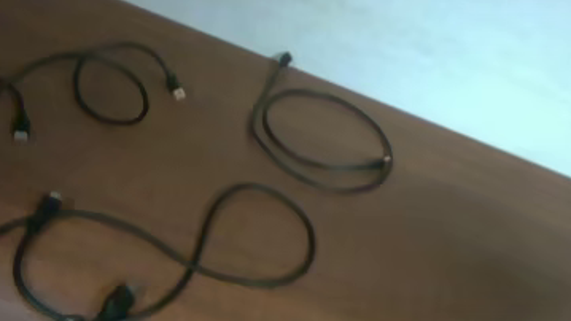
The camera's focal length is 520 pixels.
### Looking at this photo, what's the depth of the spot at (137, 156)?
Around 0.622 meters.

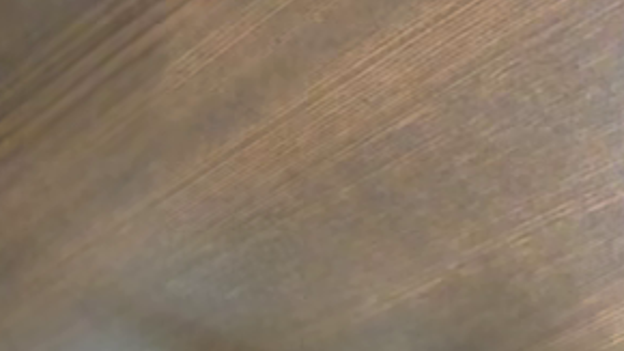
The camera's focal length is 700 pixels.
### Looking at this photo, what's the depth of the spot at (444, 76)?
Around 0.316 meters.

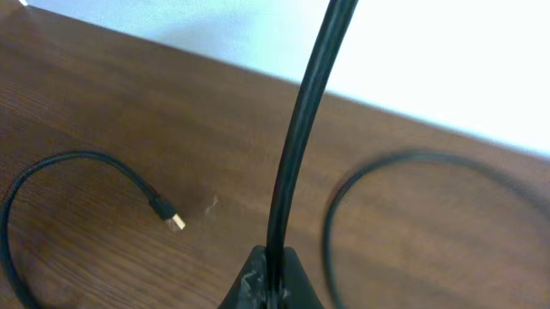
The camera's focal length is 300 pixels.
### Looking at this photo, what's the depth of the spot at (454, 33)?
Around 0.215 meters.

